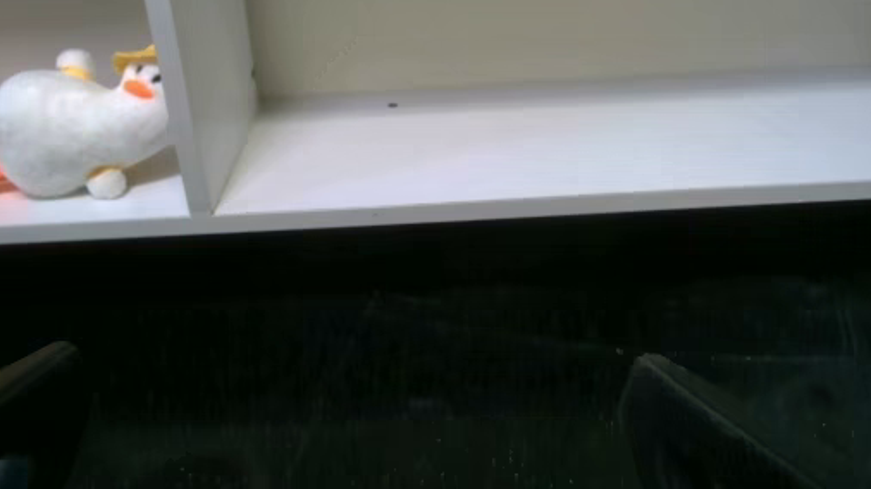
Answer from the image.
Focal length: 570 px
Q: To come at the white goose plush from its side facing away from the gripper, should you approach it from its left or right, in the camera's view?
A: Left.
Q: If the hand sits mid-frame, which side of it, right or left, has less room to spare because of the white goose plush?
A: Left.
